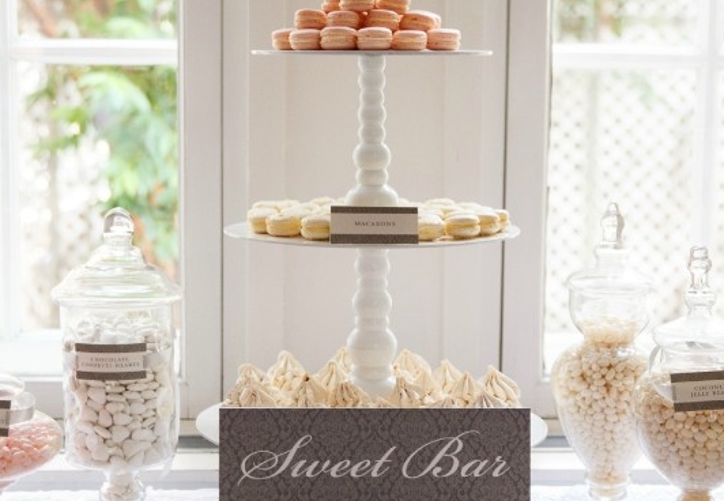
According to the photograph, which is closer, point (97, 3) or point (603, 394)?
point (603, 394)

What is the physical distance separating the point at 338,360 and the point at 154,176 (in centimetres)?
114

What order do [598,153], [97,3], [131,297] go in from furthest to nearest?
[97,3], [598,153], [131,297]

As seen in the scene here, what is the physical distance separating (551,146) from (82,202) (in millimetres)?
1071

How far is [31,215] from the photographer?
9.02 feet

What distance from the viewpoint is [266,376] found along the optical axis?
1.71 m

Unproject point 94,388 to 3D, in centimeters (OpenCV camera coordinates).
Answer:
(-32, 16, 152)

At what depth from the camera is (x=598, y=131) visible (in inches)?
97.5

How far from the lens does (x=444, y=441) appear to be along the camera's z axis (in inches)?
55.7

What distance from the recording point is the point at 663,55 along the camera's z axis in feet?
6.62

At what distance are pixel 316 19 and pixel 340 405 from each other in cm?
46

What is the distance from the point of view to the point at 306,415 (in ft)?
4.61

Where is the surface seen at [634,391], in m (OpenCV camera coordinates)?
(0.32, 0.17, 1.50)

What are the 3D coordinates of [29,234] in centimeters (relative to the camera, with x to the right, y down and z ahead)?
(-71, -3, 274)

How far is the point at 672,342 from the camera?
1481 mm

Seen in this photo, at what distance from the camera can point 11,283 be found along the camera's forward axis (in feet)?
6.66

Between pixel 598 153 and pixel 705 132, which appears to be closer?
pixel 705 132

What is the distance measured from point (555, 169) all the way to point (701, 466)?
106cm

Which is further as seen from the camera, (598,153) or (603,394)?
(598,153)

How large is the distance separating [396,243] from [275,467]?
31 centimetres

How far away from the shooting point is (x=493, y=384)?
1619 mm

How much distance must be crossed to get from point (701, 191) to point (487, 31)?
441 millimetres

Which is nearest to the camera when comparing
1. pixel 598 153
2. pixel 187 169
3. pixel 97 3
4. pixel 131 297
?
pixel 131 297
